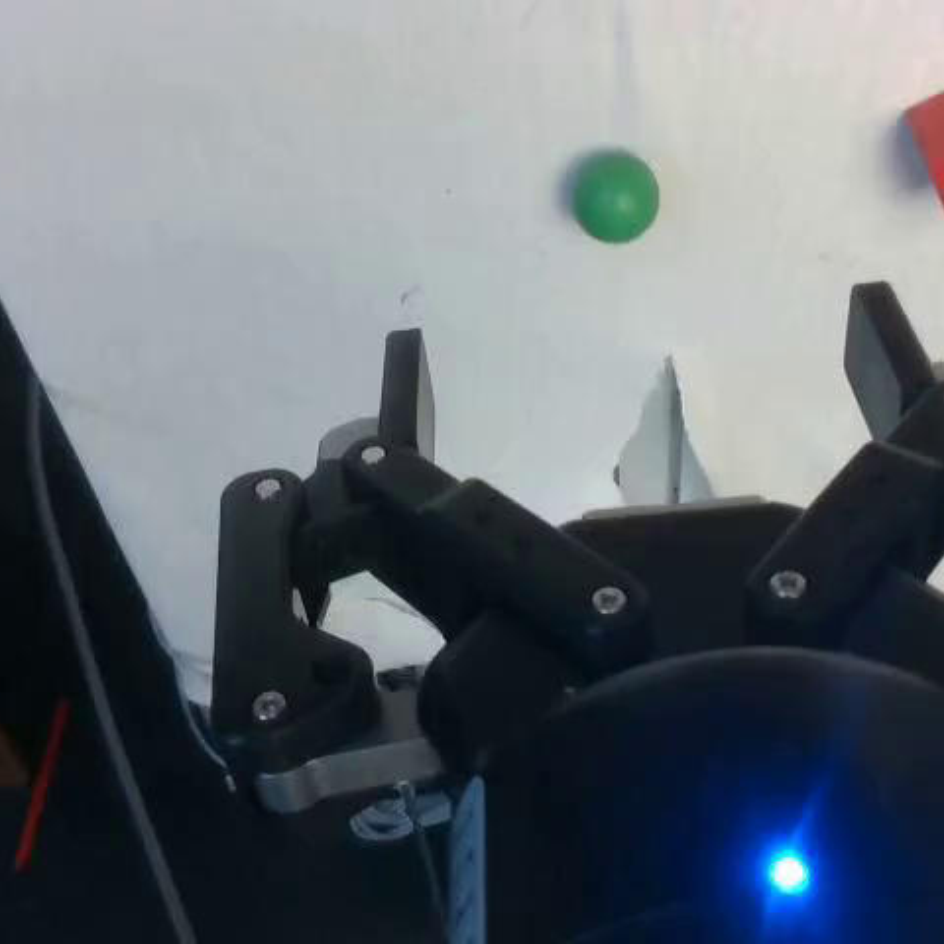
Find the true width of the green ball located at (616, 187). In centimetres, please. Reply in plain English.
A grasp on the green ball located at (616, 187) requires a jaw opening of about 4cm.
Tell me the distance from the viewpoint to the green ball located at (616, 187). In centimetres, please. Reply in plain English.
The distance between the lens and the green ball located at (616, 187) is 57cm.
